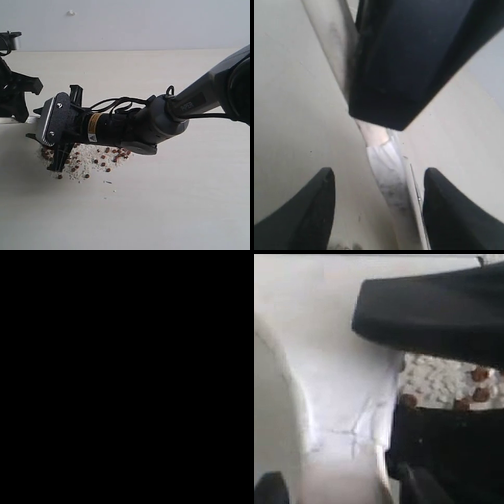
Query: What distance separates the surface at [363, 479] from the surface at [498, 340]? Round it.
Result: Roughly 0.04 metres in a straight line.
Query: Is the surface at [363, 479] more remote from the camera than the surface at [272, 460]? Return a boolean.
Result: False
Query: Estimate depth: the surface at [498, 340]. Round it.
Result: Looks like 0.11 metres.
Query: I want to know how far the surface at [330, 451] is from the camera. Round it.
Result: Approximately 0.11 metres.
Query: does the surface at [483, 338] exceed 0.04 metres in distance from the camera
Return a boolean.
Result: True
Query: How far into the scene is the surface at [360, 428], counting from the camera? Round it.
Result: Roughly 0.11 metres.
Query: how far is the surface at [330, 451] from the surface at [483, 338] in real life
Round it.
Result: They're about 0.04 metres apart.
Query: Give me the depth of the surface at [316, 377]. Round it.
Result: It's roughly 0.11 metres from the lens.
